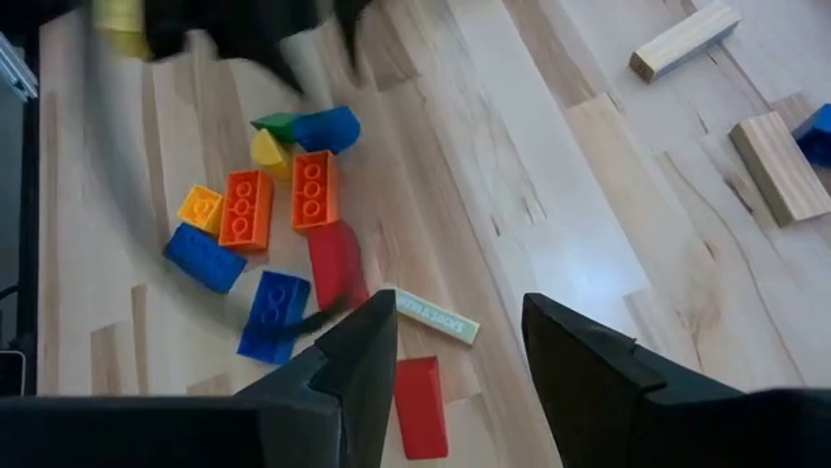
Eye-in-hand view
1. If the robot exchanged the positions of the long red block at (x=420, y=404) and the blue brick at (x=212, y=264), would the blue brick at (x=212, y=264) appear on the left or right of the long red block at (x=420, y=404)?
right
2. From the camera's view, which side of the long red block at (x=420, y=404) should I push, left or right, to slide it toward the blue brick at (x=212, y=264)?
right
3. To centre the yellow block at (x=200, y=212) in the photo, should the yellow block at (x=200, y=212) be slid left or right, as seen from the camera?
right
4. After a horizontal flip of this frame, like a selfie preview, where would the yellow block at (x=200, y=212) appear: right or left?
right
5. If the image is read out row by row starting from the top, is the long red block at (x=420, y=404) reached before the blue brick at (x=212, y=264)?
no
